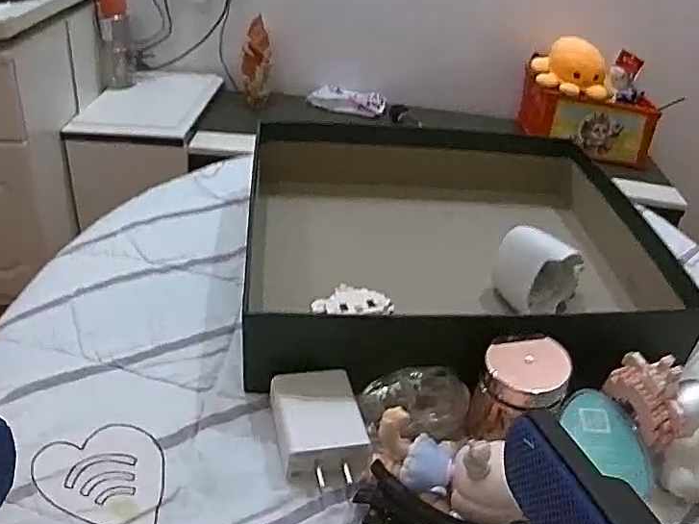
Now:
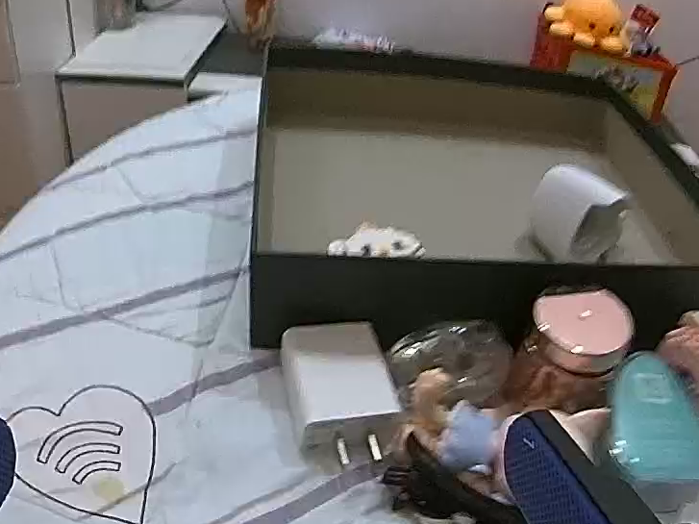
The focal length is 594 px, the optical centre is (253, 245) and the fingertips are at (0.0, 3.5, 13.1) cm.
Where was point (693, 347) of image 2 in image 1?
[632, 383]
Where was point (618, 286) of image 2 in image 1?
[561, 333]
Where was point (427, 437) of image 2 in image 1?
[391, 464]
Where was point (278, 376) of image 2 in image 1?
[268, 415]
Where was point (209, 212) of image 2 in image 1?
[207, 275]
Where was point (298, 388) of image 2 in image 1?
[284, 425]
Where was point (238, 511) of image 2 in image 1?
out of view
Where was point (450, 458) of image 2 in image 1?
[411, 481]
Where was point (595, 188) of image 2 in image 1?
[550, 245]
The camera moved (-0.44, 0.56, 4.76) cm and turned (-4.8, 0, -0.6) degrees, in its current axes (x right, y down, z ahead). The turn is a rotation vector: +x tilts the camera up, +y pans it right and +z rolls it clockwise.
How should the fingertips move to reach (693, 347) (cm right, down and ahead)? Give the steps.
Same point in image 1: (632, 383)
Lens distortion: too large to triangulate
Depth ≈ 20.6 cm
Right of the camera ≈ 19.4 cm
Down from the camera ≈ 4.5 cm
Offset = (right, down, depth) - fingertips = (19.4, 4.5, 20.6) - (0.0, 3.5, 13.1) = (19.4, 1.0, 7.5) cm
If I closed now, would that point be between the fingertips? no
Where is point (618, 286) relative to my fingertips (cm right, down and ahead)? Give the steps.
Same point in image 1: (561, 333)
Lens distortion: too large to triangulate
Depth ≈ 23.5 cm
Right of the camera ≈ 16.8 cm
Down from the camera ≈ 1.9 cm
Offset = (right, down, depth) - fingertips = (16.8, 1.9, 23.5) - (0.0, 3.5, 13.1) = (16.8, -1.6, 10.4) cm
If I closed now, would that point be between the fingertips? no
